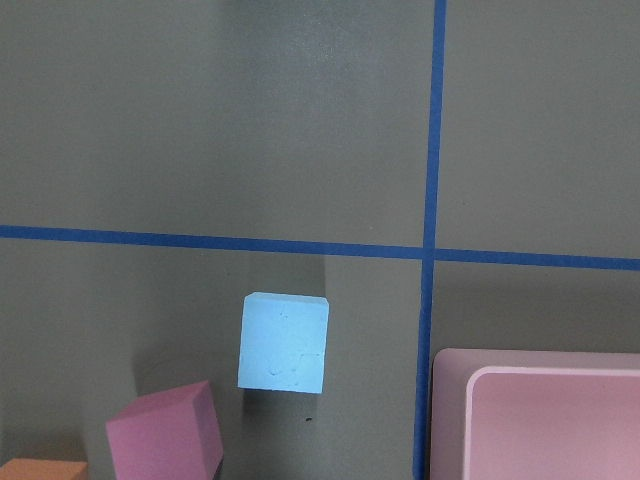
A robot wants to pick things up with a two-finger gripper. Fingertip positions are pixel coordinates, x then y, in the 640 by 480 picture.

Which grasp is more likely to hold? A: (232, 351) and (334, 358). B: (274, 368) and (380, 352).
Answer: A

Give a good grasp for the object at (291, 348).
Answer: [[231, 333], [336, 341]]

